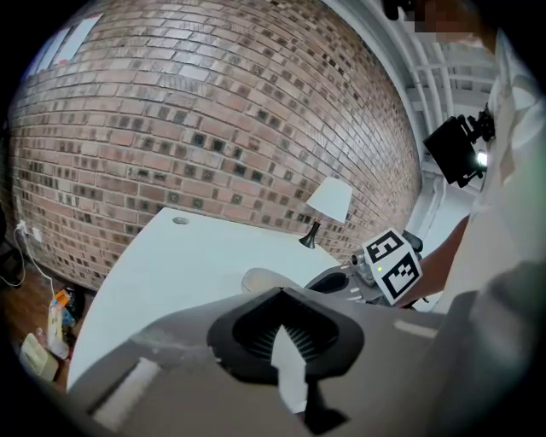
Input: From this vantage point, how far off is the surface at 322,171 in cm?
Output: It's about 65.1 cm away.
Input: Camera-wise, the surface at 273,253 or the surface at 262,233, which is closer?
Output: The nearer one is the surface at 273,253.
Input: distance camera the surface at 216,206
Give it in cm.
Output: Roughly 51.6 cm.
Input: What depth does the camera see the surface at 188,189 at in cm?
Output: Approximately 44.1 cm.
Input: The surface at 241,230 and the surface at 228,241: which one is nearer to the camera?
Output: Pretty sure it's the surface at 228,241.
